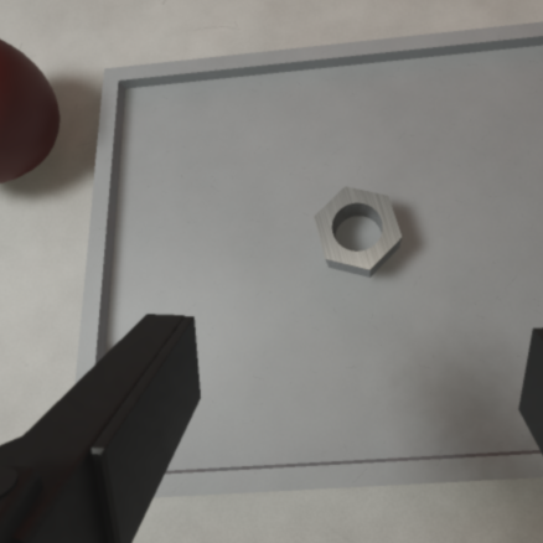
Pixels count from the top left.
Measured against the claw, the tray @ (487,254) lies right.
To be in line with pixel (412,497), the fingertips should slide two centimetres right.
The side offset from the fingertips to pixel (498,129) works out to seven centimetres right.
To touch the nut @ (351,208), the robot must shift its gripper zero centimetres left, one centimetre up and eleven centimetres forward.
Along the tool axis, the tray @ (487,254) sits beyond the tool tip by ten centimetres.
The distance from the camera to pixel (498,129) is twenty-one centimetres.
